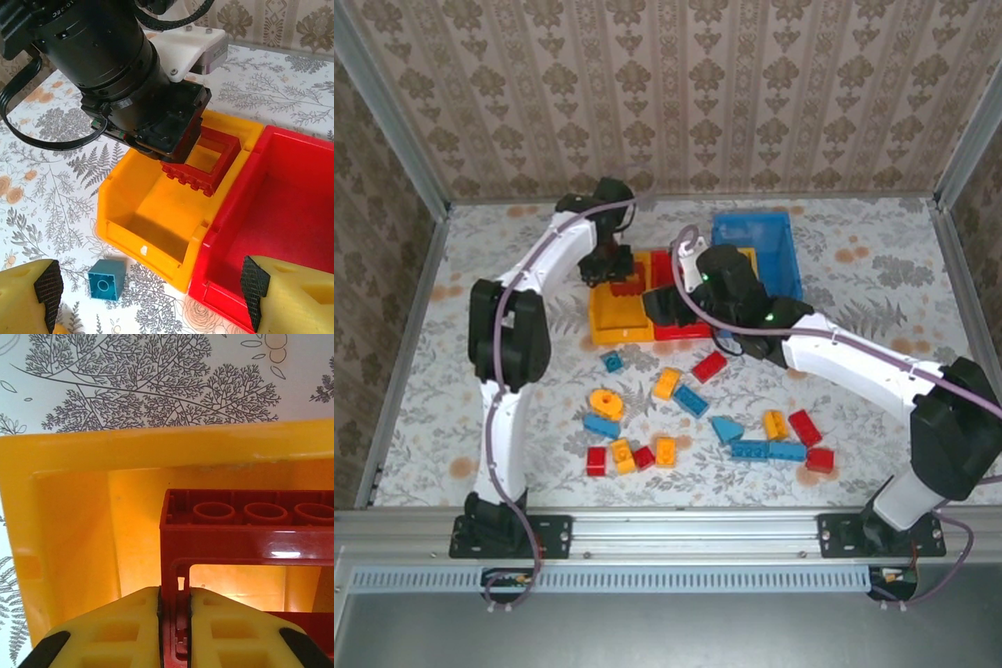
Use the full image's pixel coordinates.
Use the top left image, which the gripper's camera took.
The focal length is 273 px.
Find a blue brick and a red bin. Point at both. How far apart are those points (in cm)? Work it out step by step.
Blue brick: at (106, 280), depth: about 28.8 cm
Red bin: at (313, 205), depth: about 29.2 cm
Offset in the image plane: about 23.7 cm
Depth offset = 29.2 - 28.8 = 0.4 cm
Distance = sqrt(offset in the image plane^2 + depth offset^2) = sqrt(23.7^2 + 0.4^2) = 23.7 cm
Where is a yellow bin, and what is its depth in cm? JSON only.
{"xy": [114, 200], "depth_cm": 30.2}
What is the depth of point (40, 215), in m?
0.386
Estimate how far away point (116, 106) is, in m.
0.181
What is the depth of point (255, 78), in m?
0.422
